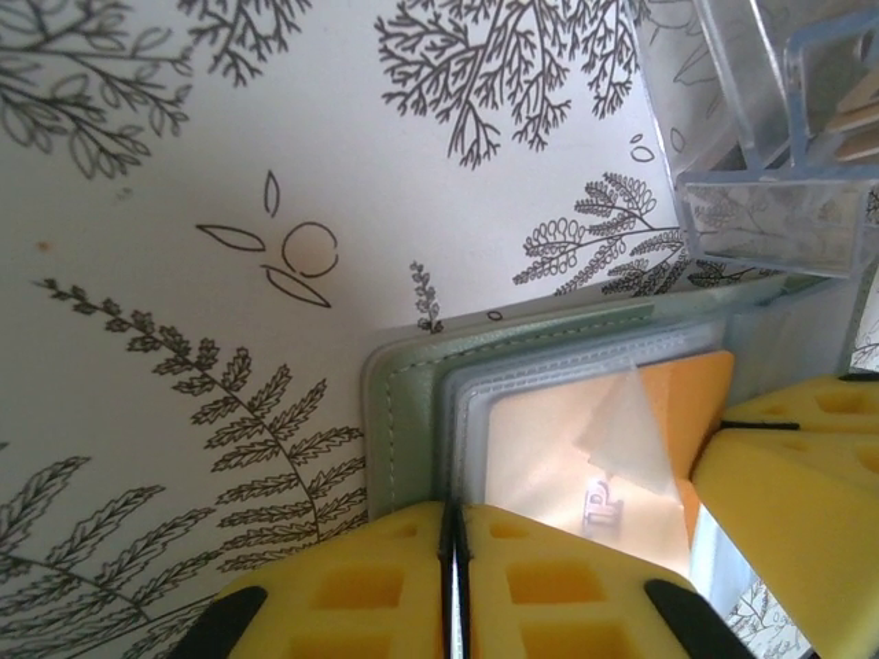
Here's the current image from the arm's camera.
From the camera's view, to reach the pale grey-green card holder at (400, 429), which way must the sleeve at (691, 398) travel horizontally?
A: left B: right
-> A
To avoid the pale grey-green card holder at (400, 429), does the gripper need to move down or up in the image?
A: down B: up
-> A
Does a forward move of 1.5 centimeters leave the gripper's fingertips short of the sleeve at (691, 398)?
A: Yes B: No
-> A
